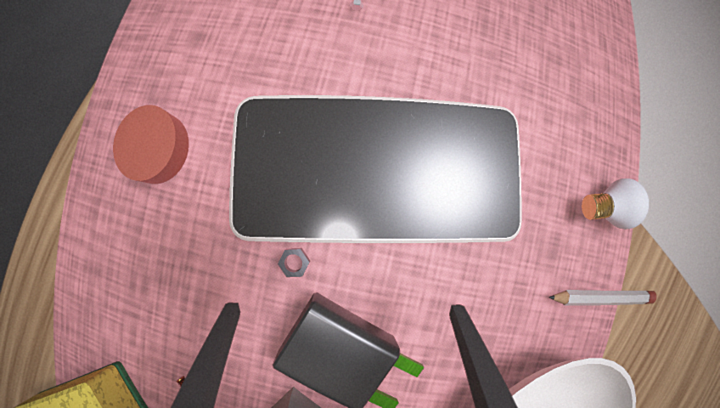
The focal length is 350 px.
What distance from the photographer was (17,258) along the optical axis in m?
0.152

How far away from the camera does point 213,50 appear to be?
16.4 centimetres

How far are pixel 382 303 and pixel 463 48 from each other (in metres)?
0.141

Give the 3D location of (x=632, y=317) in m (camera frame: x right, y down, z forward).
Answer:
(0.186, 0.077, 0.178)

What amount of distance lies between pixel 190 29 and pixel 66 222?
5.27 inches

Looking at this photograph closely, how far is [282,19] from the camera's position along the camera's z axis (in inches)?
6.59

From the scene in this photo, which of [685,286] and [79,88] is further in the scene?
[79,88]

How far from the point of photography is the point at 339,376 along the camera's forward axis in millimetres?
137

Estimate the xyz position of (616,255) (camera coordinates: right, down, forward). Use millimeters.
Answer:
(160, 32, 175)

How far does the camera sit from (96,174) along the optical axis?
0.157 meters

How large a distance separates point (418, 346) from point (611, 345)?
0.140m

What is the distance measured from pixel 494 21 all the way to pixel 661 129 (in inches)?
54.12

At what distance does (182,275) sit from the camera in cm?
15.9

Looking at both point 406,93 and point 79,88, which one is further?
point 79,88

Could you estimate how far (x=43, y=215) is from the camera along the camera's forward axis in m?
0.156

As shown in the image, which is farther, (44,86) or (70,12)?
(44,86)

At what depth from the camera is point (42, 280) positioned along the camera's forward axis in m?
0.154

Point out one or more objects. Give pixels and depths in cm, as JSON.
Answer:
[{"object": "nut", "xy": [286, 268], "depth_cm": 15.7}, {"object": "charger", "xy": [341, 355], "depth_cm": 13.7}, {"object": "cap", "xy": [150, 145], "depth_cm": 14.4}, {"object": "bulb", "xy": [618, 204], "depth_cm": 15.2}, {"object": "phone", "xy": [374, 171], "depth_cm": 15.9}, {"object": "pencil", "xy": [604, 297], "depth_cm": 16.5}]
